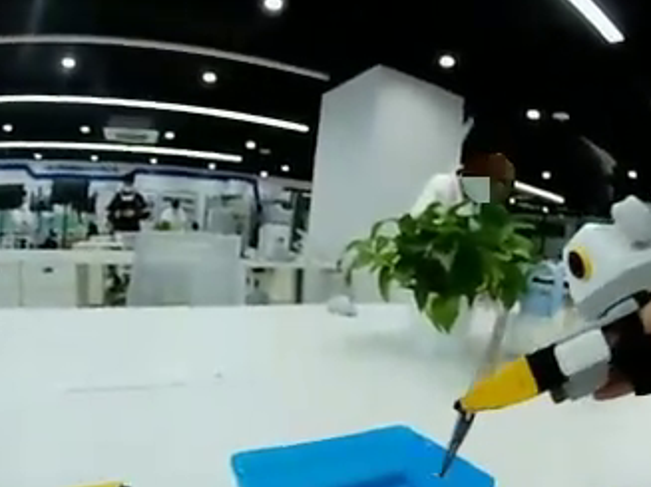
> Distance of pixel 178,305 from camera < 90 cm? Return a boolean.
False
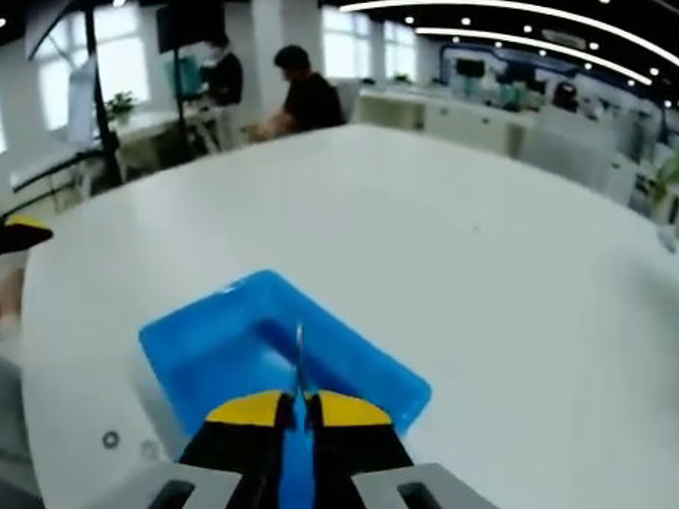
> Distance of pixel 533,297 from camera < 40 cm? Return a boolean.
True
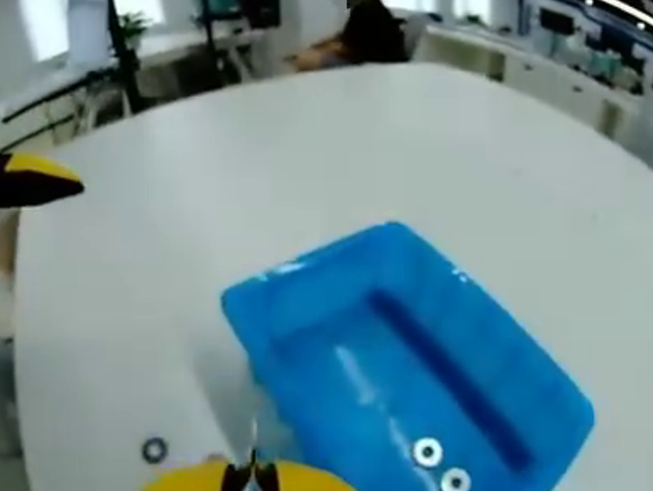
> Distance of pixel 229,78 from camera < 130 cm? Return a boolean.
False
